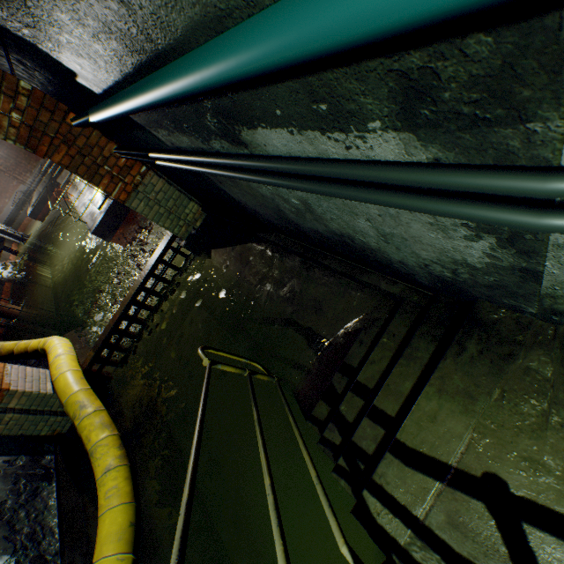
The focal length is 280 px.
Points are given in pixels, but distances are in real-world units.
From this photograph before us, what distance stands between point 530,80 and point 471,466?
1.59 metres

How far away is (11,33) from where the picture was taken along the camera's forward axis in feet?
5.51

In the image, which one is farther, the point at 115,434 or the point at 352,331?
the point at 115,434

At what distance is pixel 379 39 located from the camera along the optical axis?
0.45m

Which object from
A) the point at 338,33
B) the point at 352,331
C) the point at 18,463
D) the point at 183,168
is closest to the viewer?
the point at 338,33

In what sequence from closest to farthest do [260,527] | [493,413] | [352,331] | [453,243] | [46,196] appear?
1. [453,243]
2. [493,413]
3. [352,331]
4. [260,527]
5. [46,196]

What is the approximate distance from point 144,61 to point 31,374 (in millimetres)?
5504

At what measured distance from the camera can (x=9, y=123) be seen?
125 inches

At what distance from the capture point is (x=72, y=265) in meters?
30.2

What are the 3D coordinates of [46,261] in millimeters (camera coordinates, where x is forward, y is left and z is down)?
(33438, 27952, -2456)

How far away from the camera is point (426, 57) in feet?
1.80

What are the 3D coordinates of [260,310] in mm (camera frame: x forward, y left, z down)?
(3771, 289, 383)

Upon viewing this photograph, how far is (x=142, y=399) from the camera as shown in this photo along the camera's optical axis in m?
4.61

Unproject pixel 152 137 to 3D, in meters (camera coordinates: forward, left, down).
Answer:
(2.45, 1.13, -1.26)

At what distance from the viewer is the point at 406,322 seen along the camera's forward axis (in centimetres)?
213

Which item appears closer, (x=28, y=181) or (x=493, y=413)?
(x=493, y=413)

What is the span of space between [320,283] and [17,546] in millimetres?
4529

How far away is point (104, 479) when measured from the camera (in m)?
3.55

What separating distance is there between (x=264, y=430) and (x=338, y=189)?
2.98 m

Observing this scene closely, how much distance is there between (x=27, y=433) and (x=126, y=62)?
5.57 meters

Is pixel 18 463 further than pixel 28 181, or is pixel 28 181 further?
pixel 28 181

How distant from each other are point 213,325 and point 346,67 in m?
4.20

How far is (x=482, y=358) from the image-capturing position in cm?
150
